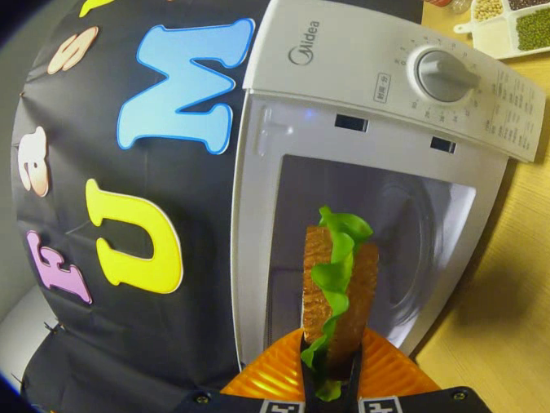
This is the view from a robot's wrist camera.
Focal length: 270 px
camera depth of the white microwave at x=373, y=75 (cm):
11.4
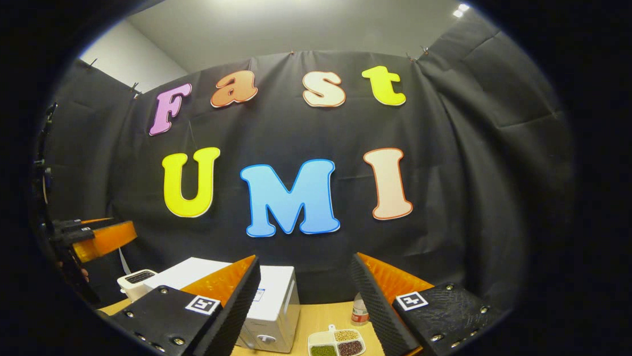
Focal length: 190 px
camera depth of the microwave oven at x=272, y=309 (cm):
27.1
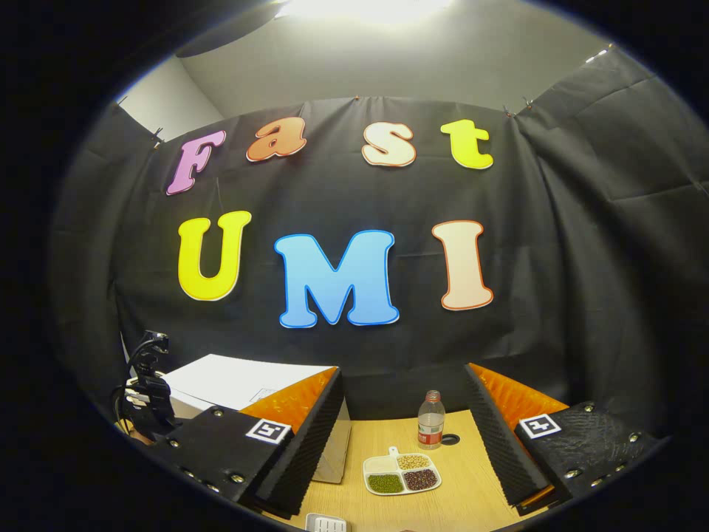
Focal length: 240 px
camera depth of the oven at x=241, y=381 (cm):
40.9
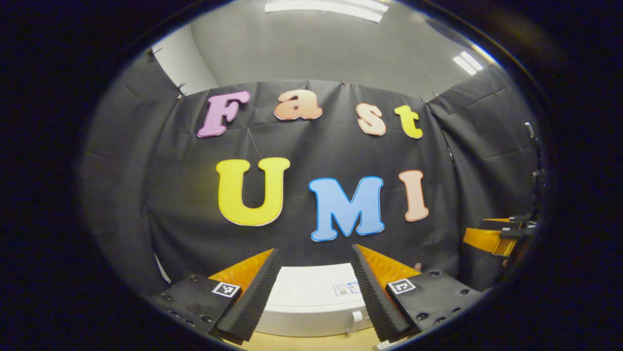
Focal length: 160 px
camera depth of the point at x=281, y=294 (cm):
31.3
